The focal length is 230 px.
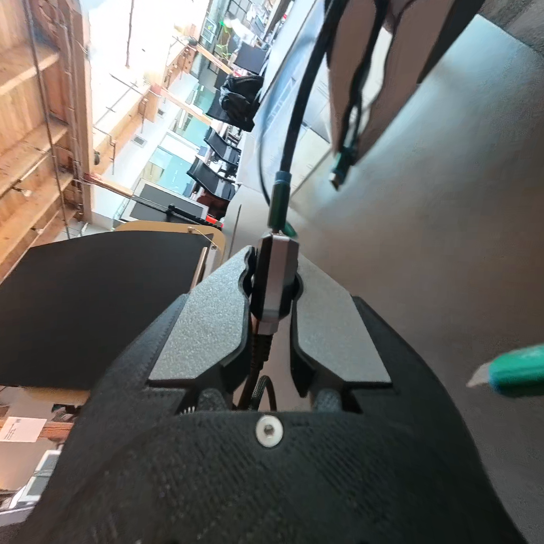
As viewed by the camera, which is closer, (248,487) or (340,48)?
(248,487)

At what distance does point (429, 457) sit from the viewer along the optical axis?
4.8 centimetres

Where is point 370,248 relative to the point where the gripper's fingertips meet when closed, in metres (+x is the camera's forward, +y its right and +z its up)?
(0.074, 0.098, 0.009)

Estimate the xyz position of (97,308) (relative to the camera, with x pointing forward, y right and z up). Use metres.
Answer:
(0.371, -0.283, -0.060)

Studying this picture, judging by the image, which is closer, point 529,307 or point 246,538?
point 246,538

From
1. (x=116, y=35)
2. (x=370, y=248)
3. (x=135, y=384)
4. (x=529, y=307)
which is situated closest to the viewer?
(x=135, y=384)

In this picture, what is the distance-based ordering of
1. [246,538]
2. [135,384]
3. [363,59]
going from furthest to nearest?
[363,59] → [135,384] → [246,538]

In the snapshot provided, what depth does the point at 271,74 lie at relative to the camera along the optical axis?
5.096ft

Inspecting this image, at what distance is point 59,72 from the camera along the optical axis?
3.605 metres

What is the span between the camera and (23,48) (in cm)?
306.1

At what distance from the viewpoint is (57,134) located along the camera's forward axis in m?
4.108

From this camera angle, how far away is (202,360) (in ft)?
0.225

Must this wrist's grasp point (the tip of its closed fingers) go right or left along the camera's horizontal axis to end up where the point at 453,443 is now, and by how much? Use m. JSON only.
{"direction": "right", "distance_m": 0.041}

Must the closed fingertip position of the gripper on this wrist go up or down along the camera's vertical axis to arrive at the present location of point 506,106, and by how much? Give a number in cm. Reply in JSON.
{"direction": "up", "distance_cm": 10.5}

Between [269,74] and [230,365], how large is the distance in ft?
7.114

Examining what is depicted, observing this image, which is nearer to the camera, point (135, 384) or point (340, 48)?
point (135, 384)

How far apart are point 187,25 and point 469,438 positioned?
24.309 ft

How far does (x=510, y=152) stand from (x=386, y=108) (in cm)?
8.7

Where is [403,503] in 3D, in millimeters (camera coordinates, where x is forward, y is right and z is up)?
(41, 23, -41)

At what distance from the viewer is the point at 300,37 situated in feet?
1.139

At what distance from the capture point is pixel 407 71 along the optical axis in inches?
5.83

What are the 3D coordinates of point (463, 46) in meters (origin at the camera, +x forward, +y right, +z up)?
(0.217, 0.182, 0.214)

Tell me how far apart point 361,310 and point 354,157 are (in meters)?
0.157

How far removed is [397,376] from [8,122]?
5.585m

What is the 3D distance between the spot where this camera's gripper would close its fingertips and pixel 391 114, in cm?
13.1

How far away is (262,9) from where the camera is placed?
3.777 m

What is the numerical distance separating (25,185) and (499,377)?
6425 millimetres
